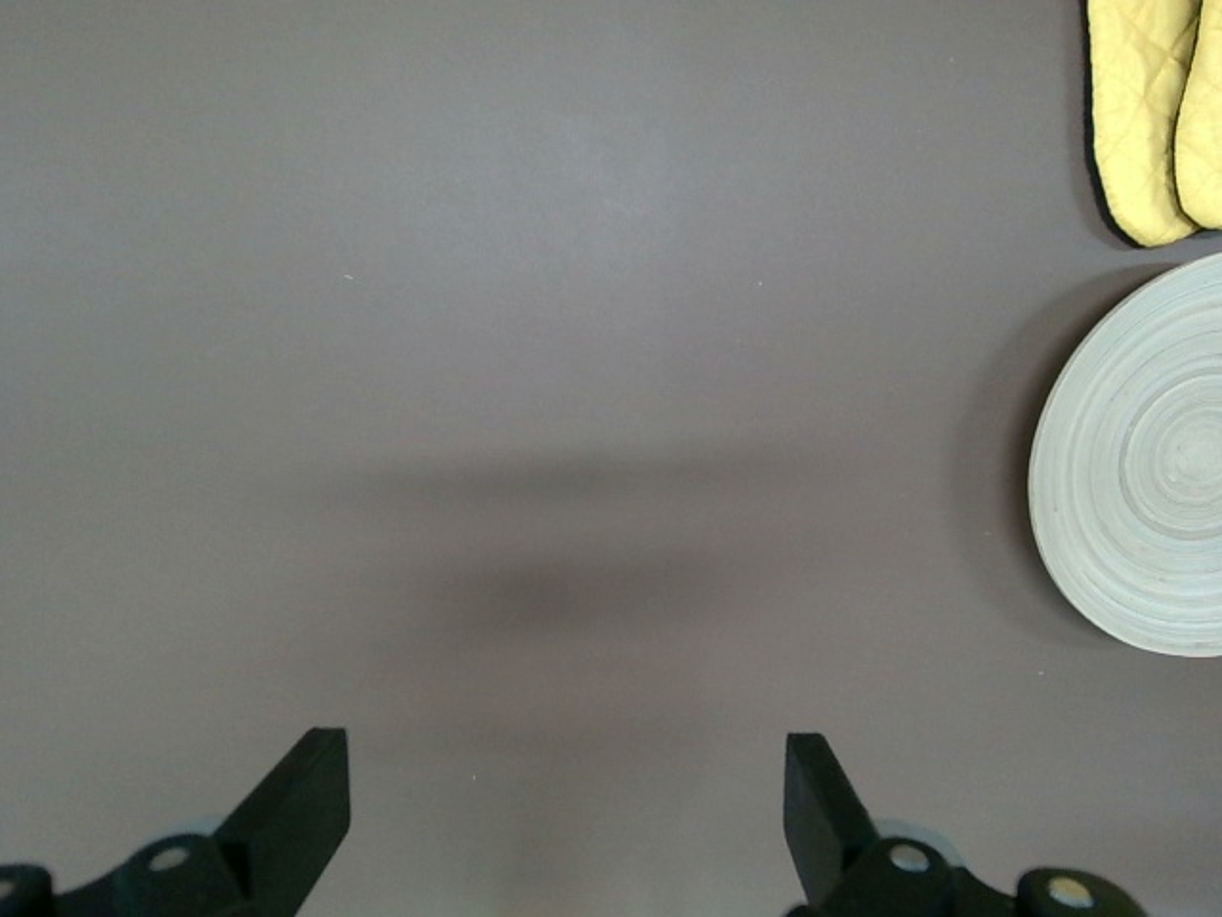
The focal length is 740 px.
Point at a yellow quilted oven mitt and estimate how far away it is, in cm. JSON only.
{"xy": [1142, 39], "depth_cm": 48.1}
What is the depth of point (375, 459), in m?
0.524
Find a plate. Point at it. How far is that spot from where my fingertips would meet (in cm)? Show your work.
Where the fingertips would meet: at (570, 746), depth ≈ 16.4 cm
Plate: at (1127, 453), depth ≈ 53.7 cm
Ahead = object depth - fingertip depth = 53.7 - 16.4 = 37.3 cm
Right of the fingertips ≈ 38.4 cm
Down from the fingertips ≈ -7.2 cm
Distance = √(ahead² + right² + down²) = √(37.3² + 38.4² + (-7.2)²) = 54.0 cm
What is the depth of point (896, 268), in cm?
51.8
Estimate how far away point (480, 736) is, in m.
0.572
